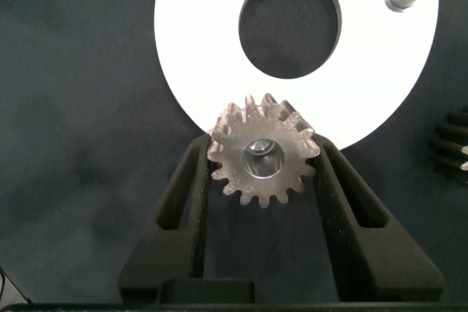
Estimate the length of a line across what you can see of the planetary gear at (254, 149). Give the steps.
Actual size ≈ 3.8 cm
Edge pixels: (215, 124), (302, 179)
Size in the image = √((302 - 215)² + (179 - 124)²) = 103 px
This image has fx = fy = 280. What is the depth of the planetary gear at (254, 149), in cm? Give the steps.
Depth = focal length × actual size / size in the image = 280 × 3.8 / 103 = 10.3 cm
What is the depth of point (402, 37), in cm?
13.3
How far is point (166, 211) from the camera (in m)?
0.08
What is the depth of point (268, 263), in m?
0.18
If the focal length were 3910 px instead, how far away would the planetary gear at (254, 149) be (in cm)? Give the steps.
Depth = focal length × actual size / size in the image = 3910 × 3.8 / 103 = 144.3 cm
